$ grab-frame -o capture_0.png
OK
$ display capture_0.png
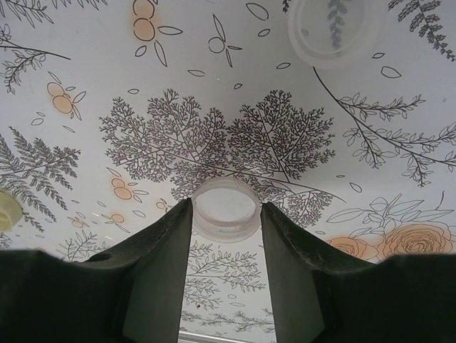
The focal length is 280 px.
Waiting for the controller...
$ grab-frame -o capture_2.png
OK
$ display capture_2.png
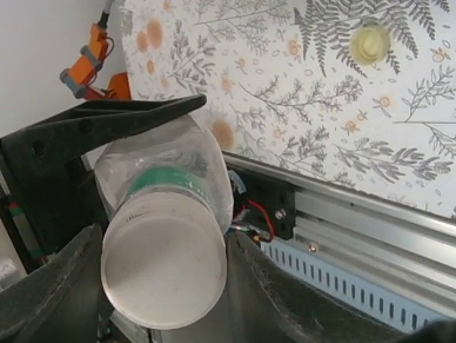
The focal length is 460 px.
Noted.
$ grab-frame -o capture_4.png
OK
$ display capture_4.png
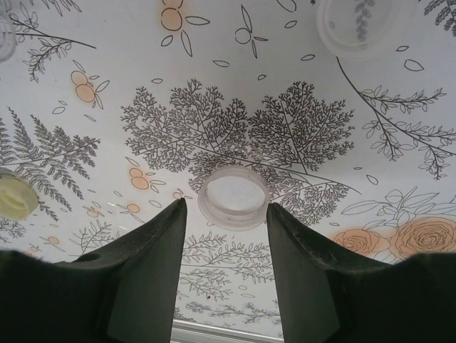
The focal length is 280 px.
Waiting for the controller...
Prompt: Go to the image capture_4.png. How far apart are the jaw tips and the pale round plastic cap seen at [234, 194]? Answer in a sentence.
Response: The distance from the fingertips to the pale round plastic cap seen at [234, 194] is 0.019 m.

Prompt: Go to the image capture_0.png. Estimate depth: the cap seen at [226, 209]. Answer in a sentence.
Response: The estimated depth of the cap seen at [226, 209] from the camera is 0.168 m.

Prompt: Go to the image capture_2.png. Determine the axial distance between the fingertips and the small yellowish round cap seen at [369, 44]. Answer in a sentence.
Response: Counting only the direction the gripper points, the small yellowish round cap seen at [369, 44] is ahead of the jaw tips by 0.252 m.

